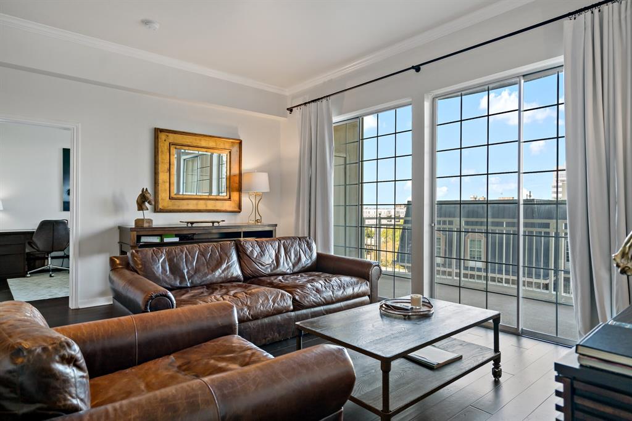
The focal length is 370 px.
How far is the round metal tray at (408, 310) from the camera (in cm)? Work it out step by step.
Endpoints: (378, 307), (433, 307)
Real span ≈ 34.1 cm
Apparent span = 433 − 378 = 55 px
Depth = focal length × real span ÷ apparent span = 370 × 34.1 ÷ 55 = 229.4 cm
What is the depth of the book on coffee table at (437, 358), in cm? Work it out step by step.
Endpoints: (405, 357), (462, 356)
Real span ≈ 34.7 cm
Apparent span = √((462 − 405)² + (357 − 356)²) = 57 px
Depth = focal length × real span ÷ apparent span = 370 × 34.7 ÷ 57 = 225.2 cm
